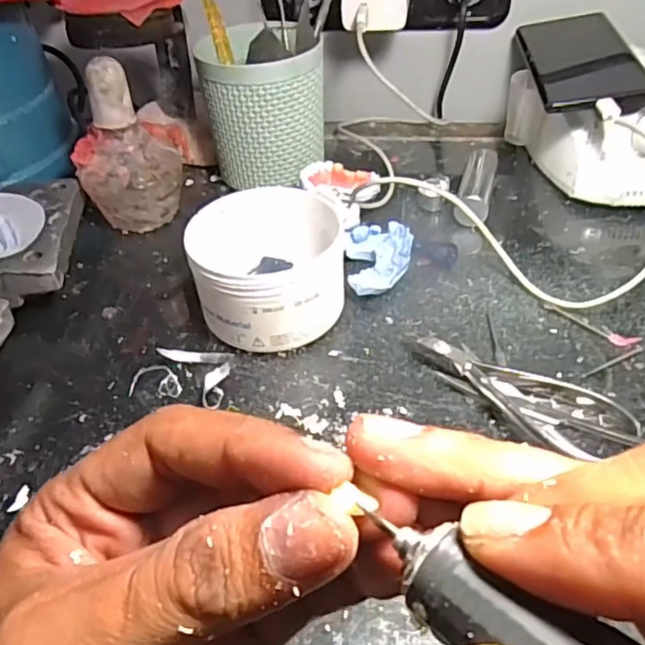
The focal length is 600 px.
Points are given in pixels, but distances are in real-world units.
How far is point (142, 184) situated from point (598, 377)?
328 millimetres

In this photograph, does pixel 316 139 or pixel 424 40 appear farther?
pixel 424 40

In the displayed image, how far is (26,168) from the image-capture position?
477 millimetres

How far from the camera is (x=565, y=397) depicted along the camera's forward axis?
324 mm

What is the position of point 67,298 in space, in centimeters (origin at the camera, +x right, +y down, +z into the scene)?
(-17.5, -1.7, 41.1)

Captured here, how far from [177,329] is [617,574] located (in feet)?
1.09

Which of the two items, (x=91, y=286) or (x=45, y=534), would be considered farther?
(x=91, y=286)

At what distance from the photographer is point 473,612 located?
0.294ft

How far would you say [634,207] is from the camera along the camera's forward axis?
44.1 cm

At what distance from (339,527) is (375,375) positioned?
24.0cm

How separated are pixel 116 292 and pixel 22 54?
21.2cm

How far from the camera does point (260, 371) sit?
350mm

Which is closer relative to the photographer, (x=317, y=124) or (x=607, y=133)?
(x=607, y=133)

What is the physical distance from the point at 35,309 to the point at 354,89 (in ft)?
1.22

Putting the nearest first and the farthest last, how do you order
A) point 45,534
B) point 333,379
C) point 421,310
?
point 45,534, point 333,379, point 421,310

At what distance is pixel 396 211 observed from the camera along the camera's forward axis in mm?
470

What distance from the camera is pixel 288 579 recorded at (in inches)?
4.28

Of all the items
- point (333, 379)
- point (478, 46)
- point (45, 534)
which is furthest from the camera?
point (478, 46)

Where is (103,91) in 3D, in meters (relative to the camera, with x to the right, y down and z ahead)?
(-0.149, -0.157, 0.406)

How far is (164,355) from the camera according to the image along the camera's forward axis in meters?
0.35

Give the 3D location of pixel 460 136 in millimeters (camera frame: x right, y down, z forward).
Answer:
(130, -175, 561)

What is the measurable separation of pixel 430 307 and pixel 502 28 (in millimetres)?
314

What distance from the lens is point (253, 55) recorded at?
0.44 meters
